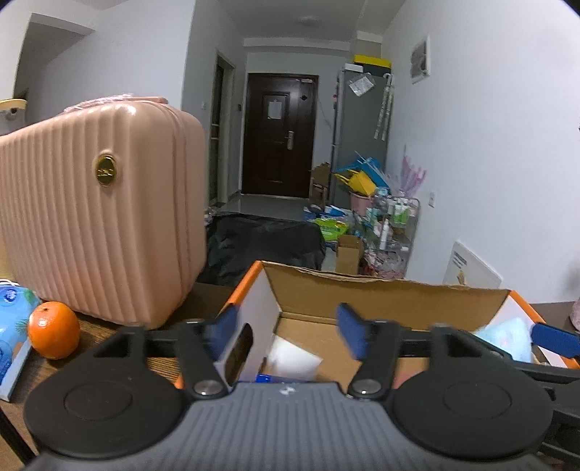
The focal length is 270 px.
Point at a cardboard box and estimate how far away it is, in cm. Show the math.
Position in the image: (351, 247)
Endpoints: (336, 253), (362, 256)
Apparent size = √((362 − 336)² + (256 − 253)²) = 26 px
True size ≈ 18.3 cm
Depth = focal length × true size / apparent size = 270 × 18.3 / 26 = 190.0 cm
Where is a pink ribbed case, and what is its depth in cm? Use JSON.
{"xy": [119, 250], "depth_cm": 20.7}
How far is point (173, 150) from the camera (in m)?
0.219
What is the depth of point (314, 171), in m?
4.126
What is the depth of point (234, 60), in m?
3.203
